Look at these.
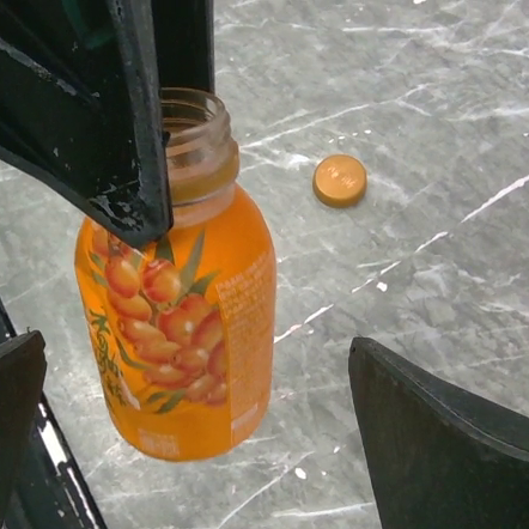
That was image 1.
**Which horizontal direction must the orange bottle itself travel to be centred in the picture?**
Right.

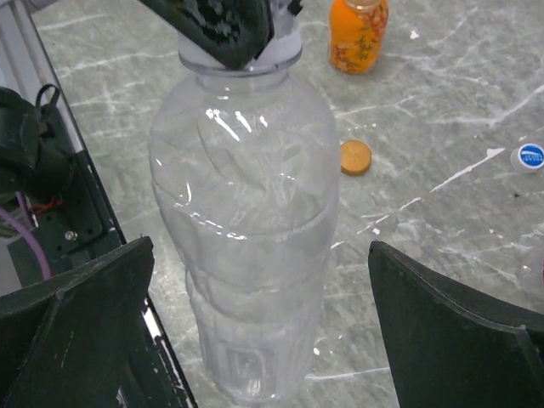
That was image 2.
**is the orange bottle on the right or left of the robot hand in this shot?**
Right.

